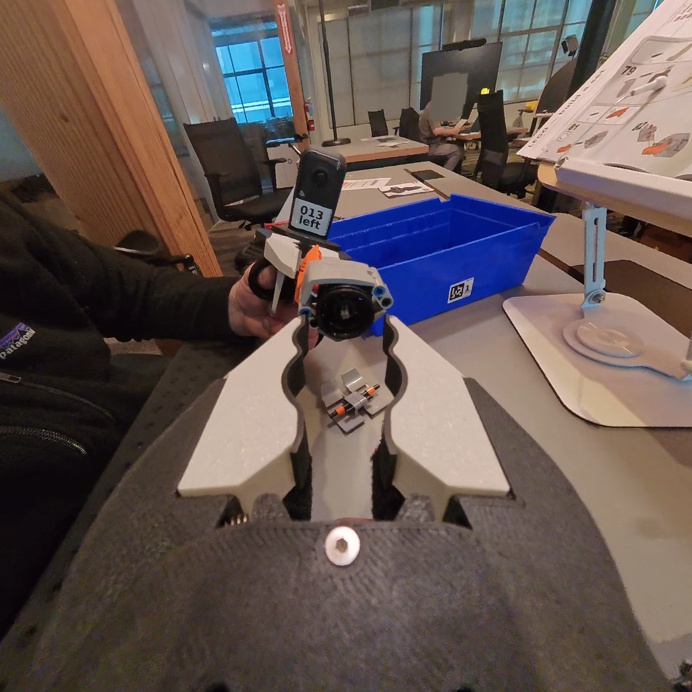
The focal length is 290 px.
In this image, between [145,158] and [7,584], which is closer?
[7,584]

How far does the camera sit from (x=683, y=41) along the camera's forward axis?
27.2 centimetres

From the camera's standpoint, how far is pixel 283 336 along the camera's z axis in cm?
11.4

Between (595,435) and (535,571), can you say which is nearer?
(535,571)

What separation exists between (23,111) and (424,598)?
0.801 metres

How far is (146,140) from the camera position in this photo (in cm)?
55.4

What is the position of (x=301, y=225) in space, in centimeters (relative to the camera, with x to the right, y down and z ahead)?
(-4.9, -13.2, 31.7)

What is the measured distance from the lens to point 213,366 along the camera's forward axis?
35.6 cm

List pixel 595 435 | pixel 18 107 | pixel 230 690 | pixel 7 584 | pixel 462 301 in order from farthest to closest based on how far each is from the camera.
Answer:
pixel 18 107 > pixel 462 301 > pixel 595 435 > pixel 7 584 > pixel 230 690

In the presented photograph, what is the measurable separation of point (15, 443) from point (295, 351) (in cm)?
24.8

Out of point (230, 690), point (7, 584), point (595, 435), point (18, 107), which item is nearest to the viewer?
point (230, 690)

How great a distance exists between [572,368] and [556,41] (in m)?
7.524

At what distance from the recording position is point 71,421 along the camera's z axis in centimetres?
24.8

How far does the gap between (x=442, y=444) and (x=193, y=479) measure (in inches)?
2.27

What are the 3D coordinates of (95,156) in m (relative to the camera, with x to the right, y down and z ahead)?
(-0.441, -0.334, 0.512)

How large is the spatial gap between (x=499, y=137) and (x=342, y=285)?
9.067 ft

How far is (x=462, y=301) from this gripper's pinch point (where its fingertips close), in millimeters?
327

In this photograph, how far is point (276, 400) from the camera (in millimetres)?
84

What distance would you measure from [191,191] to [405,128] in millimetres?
2816

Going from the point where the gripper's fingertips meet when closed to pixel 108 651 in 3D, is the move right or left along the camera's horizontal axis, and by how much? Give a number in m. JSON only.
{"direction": "left", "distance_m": 0.032}

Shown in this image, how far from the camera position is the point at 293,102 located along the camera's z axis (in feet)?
13.102

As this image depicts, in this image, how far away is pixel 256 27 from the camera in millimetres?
4601

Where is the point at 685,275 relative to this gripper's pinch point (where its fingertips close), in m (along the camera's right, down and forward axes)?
(0.507, -0.091, 0.281)

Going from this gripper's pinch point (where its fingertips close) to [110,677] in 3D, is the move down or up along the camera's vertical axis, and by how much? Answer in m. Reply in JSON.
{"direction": "down", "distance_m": 0.057}

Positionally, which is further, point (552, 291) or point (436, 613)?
point (552, 291)

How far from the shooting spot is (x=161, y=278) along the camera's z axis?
0.395 metres

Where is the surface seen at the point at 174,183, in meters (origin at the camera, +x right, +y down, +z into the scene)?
(-0.376, -0.355, 0.635)
